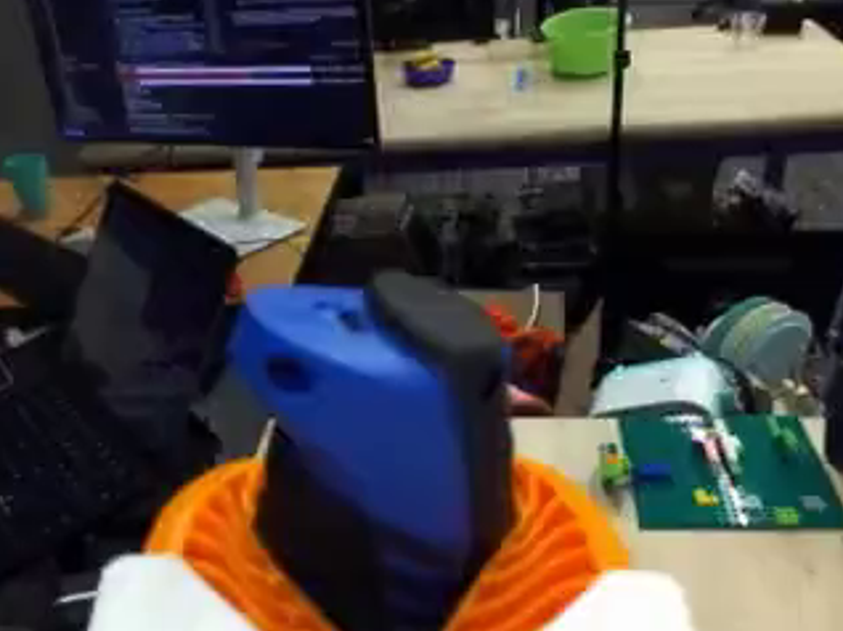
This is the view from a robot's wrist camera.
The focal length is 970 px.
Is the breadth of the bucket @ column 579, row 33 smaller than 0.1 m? No.
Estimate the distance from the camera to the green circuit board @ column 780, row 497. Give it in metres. 0.79 m.
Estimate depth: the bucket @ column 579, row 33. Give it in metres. 2.42 m.
